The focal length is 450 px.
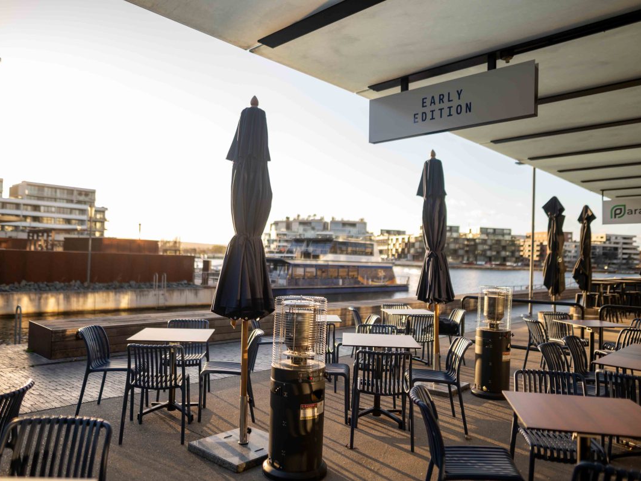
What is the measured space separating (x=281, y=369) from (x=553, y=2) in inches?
137

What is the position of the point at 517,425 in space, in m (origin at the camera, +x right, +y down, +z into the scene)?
(1.47, 1.37, 3.37)

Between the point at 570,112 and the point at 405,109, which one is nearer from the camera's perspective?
the point at 405,109

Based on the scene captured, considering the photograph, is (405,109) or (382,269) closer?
(405,109)

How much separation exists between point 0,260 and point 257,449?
24700mm

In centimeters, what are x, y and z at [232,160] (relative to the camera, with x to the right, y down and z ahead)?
(-74, -68, 384)

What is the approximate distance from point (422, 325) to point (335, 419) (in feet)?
9.15

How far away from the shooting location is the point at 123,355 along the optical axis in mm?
5403

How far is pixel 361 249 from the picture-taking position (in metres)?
36.7

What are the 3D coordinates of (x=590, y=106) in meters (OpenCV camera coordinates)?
(3.43, -1.70, 5.76)

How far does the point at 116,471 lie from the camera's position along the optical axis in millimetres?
3324

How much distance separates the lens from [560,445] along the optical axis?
2965 millimetres

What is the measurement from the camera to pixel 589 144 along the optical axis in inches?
291

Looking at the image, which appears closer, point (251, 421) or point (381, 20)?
point (381, 20)

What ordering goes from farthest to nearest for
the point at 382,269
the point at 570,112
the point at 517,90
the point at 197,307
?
1. the point at 382,269
2. the point at 197,307
3. the point at 570,112
4. the point at 517,90

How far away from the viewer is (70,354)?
6612 millimetres

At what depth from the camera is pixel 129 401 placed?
16.0 feet

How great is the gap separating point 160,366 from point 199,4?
3099mm

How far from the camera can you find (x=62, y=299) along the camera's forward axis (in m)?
20.6

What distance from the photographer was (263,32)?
165 inches

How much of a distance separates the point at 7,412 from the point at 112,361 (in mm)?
2322

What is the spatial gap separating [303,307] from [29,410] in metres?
3.15

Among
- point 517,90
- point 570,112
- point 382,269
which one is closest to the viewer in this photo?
point 517,90
